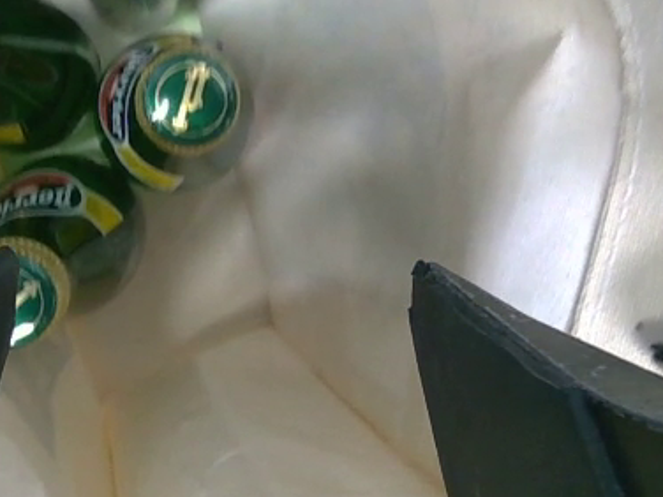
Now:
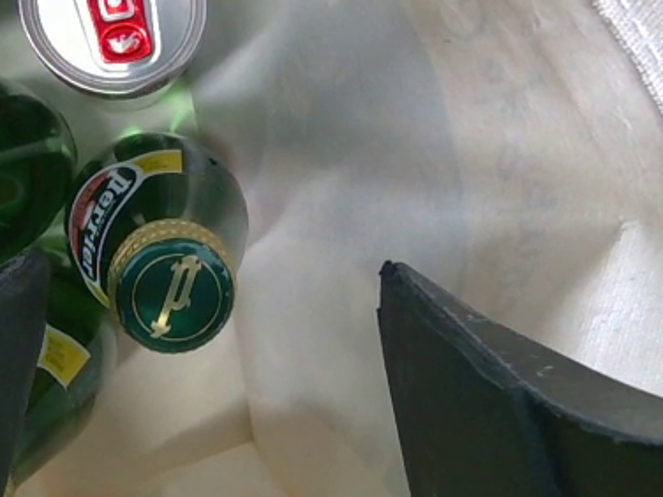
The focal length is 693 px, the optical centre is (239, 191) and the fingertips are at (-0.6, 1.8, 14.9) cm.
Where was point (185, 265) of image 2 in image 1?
[196, 73]
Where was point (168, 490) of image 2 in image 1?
[203, 366]
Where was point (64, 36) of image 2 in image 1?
out of view
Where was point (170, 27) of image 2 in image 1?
out of view
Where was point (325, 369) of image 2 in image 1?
[332, 239]
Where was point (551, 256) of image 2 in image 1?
[508, 75]
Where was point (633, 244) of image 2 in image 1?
[571, 43]
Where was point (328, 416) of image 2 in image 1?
[338, 282]
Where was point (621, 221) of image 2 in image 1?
[561, 28]
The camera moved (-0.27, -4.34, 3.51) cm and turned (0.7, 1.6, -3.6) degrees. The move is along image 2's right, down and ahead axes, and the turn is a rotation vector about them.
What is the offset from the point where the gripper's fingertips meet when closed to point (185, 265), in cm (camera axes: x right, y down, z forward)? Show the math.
Same point in image 1: (196, 73)
Lens distortion: small
With the camera's turn undone = (196, 73) rotated by (-0.7, -1.6, 3.6) degrees = (184, 78)
Parallax in y = 78 - 265 = -187 px
Pixels from centre = 78 - 191 = -113 px
Depth = (focal length * move down - pixels from centre * move ahead) / parallax = (693 * (-4.34) - (-113) * 3.51) / (-187) = (-3007.62 - (-396.63)) / (-187) = -2610.99 / (-187) = 14.0 cm
Right of the camera = (x - centre x) * depth / focal length = (185 - 239) * 14.0 / 693 = -1.1 cm
Down from the camera = (y - centre y) * depth / focal length = (265 - 191) * 14.0 / 693 = 1.5 cm
From the fingertips = (right, down, depth) - fingertips = (-1.1, 1.5, 14.0) - (-0.6, 1.8, 14.9) = (-0.5, -0.3, -0.9) cm
Between the fingers? yes
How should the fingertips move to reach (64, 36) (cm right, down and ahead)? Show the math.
Same point in image 1: out of view, so can't triangulate
Estimated depth ≈ 18.9 cm
Right of the camera = (x - centre x) * depth / focal length = (64 - 239) * 18.9 / 693 = -4.8 cm
Down from the camera = (y - centre y) * depth / focal length = (36 - 191) * 18.9 / 693 = -4.2 cm
From the fingertips = (right, down, depth) - fingertips = (-4.8, -4.2, 18.9) - (-0.6, 1.8, 14.9) = (-4.2, -6.0, 4.0) cm
Between the fingers? no
